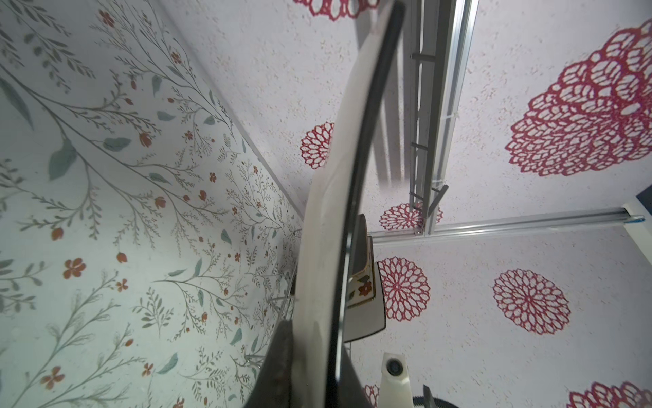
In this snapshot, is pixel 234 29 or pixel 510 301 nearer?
pixel 234 29

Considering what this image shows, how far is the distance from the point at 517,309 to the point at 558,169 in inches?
15.27

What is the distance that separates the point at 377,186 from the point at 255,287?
44.3cm

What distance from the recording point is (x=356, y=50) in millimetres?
403

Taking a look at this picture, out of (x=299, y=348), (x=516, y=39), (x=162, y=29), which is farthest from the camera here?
(x=516, y=39)

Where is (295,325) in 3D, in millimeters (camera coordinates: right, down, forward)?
(-4, 38, 75)

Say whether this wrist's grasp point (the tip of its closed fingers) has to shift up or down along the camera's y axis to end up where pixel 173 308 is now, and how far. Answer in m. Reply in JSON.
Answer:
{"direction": "down", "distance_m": 0.075}

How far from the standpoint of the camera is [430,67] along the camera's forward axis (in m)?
0.300

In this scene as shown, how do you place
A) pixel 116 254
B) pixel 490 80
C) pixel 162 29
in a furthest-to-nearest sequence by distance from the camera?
pixel 490 80, pixel 162 29, pixel 116 254

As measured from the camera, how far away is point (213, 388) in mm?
332

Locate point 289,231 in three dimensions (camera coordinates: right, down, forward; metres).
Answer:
(-0.052, 0.077, 0.655)

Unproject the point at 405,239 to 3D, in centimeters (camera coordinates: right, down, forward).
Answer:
(38.3, 13.3, 88.6)

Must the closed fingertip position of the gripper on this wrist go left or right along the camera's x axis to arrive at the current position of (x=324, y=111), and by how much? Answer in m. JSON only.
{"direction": "right", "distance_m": 0.038}

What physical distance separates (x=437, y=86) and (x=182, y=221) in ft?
1.274

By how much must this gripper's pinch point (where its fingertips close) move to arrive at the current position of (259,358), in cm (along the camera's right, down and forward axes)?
(-9.1, 23.2, 35.0)

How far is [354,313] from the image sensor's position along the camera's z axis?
1.829ft

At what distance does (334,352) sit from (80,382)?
26.9 cm

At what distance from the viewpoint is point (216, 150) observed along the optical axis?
408 mm

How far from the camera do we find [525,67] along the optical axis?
0.397 meters

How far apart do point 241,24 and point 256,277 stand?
432mm

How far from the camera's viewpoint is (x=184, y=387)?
0.291m

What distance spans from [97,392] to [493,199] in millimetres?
919

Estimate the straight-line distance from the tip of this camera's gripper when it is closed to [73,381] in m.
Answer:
0.241

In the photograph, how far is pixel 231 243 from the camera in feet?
1.351

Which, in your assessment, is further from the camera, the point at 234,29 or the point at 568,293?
the point at 568,293

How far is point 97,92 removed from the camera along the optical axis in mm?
242

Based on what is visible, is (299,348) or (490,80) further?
(490,80)
